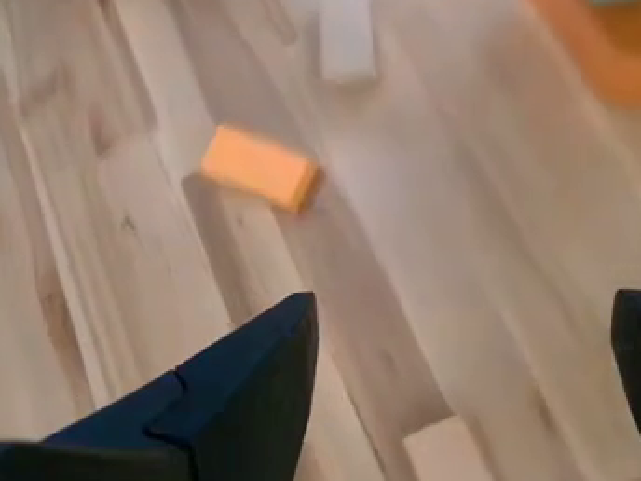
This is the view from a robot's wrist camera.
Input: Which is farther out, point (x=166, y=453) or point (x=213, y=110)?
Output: point (x=213, y=110)
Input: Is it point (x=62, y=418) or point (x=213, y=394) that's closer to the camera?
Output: point (x=213, y=394)
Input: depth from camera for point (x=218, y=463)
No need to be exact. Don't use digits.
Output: seven centimetres
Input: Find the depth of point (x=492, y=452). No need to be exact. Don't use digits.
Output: twenty-nine centimetres
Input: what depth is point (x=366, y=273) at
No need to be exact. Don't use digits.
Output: thirty-three centimetres
